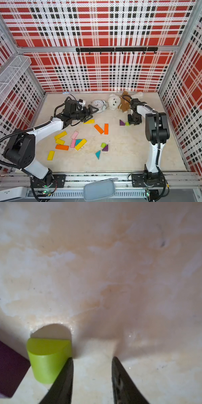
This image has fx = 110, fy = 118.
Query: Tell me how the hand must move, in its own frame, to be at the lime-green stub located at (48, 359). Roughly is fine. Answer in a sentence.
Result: Move 30 mm to the left, 17 mm up and 7 mm back.
